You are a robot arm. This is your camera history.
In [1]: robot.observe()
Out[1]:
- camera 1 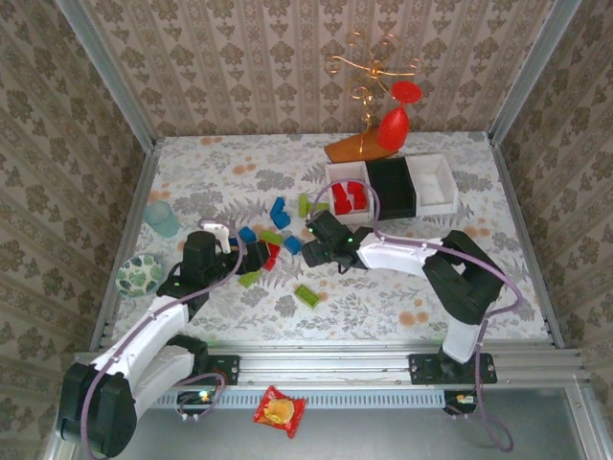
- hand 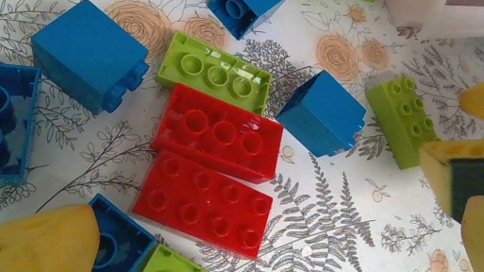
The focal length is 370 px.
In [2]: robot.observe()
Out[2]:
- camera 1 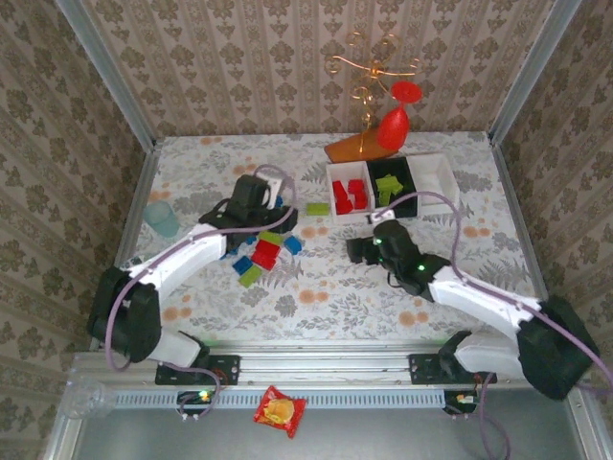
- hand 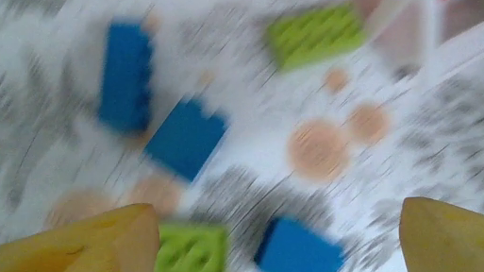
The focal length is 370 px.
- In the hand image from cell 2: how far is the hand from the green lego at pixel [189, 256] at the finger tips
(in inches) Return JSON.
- {"estimate_in": 5.2}
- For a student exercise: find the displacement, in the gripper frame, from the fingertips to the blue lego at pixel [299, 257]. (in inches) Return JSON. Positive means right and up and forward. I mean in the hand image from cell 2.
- {"right_in": 0.5, "up_in": -3.7, "forward_in": 2.5}
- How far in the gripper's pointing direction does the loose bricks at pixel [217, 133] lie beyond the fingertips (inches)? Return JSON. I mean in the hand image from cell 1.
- {"estimate_in": 3.6}
